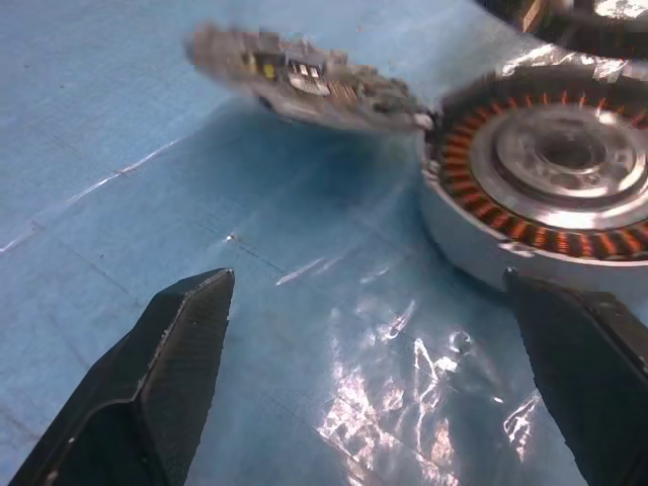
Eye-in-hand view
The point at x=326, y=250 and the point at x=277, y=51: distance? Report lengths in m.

0.077m or so.

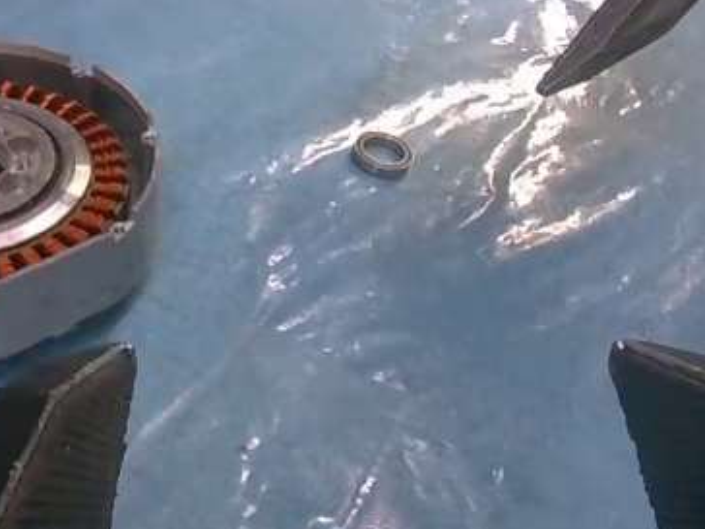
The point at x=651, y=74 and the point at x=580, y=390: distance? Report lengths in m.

0.191m or so.

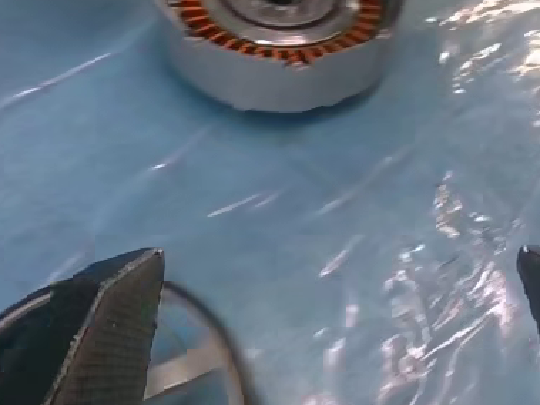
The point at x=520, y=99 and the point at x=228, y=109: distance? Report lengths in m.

0.123m or so.

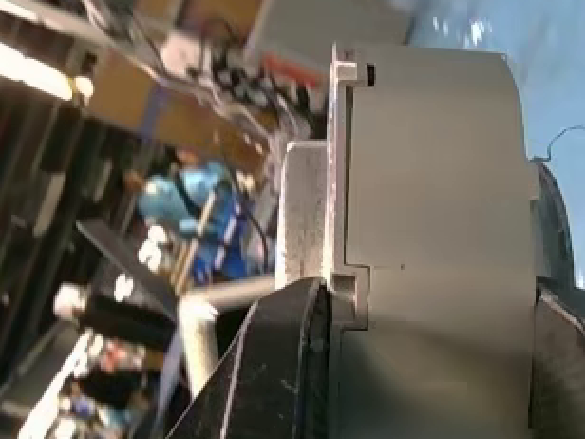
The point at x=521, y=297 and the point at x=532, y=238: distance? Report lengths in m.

0.008m or so.

